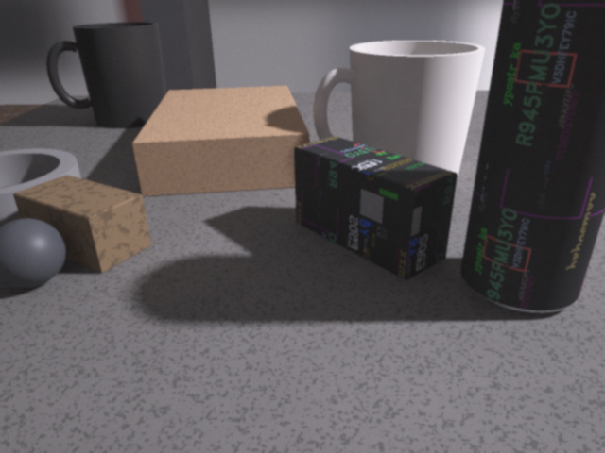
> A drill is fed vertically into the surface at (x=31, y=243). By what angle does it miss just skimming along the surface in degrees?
38 deg.
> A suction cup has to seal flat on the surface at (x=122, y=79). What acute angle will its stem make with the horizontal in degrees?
1 deg.
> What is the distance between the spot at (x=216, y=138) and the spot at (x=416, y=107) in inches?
5.3 inches.
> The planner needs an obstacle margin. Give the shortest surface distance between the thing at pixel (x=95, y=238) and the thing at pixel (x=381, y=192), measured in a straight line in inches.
3.4 inches.
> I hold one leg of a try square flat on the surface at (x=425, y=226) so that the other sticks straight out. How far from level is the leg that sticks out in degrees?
0 deg.
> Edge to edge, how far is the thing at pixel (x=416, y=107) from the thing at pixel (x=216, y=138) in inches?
0.2 inches.
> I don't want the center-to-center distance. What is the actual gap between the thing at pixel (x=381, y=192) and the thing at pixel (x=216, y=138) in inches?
1.6 inches.
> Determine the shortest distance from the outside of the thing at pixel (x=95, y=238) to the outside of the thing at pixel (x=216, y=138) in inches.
1.9 inches.
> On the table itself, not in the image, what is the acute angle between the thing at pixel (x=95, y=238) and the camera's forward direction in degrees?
58 deg.
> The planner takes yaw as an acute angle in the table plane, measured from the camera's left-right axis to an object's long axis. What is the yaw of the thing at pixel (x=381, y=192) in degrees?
50 deg.
